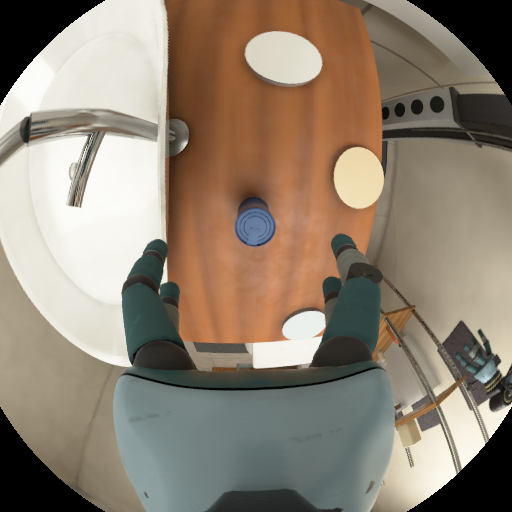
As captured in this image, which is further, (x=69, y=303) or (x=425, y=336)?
(x=425, y=336)

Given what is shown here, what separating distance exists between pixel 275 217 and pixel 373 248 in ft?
4.65

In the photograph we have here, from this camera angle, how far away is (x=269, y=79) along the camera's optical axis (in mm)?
183

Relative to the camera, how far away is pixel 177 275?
0.36 metres

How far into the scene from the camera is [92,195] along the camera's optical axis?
0.25 m

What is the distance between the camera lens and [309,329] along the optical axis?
17.52 inches

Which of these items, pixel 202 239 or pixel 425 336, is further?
pixel 425 336

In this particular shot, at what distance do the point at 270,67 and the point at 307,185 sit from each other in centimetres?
22.1

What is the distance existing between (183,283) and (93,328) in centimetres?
33.0

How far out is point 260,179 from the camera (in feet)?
0.91

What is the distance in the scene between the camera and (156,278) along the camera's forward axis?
0.08m

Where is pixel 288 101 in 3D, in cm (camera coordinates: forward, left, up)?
(21.3, -5.3, 25.2)

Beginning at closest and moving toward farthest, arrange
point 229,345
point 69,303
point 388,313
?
point 69,303 < point 388,313 < point 229,345

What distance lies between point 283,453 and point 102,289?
1.783 ft

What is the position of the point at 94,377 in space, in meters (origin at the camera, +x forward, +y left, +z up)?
(1.367, 2.308, -1.737)

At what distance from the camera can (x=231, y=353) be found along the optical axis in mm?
1933

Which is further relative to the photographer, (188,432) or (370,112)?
(370,112)

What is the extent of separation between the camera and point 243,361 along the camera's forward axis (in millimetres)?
2041

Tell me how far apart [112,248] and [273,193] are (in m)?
0.36

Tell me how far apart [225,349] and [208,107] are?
83.14 inches

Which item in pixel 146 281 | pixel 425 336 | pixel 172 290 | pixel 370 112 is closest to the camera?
pixel 146 281

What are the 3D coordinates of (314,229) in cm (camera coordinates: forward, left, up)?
(32.4, -11.1, 5.0)

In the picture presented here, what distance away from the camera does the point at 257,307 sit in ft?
1.35
